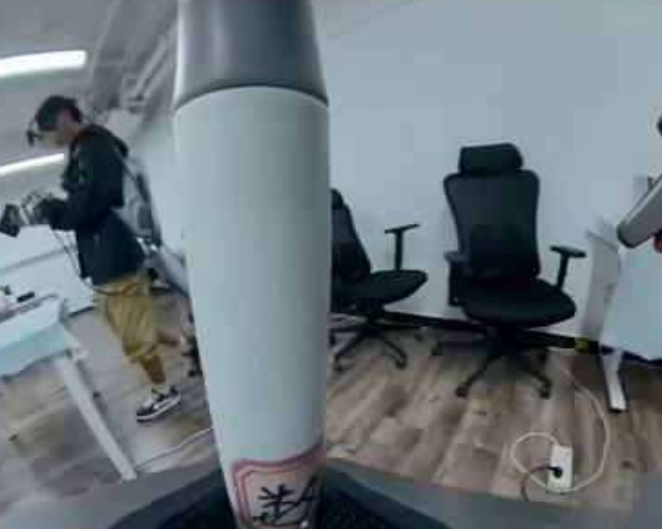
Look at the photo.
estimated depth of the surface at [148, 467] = 81 centimetres
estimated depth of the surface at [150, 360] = 116 centimetres
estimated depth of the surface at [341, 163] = 203 centimetres
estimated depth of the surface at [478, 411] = 107 centimetres
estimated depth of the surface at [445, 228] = 177 centimetres
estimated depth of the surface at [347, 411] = 117 centimetres
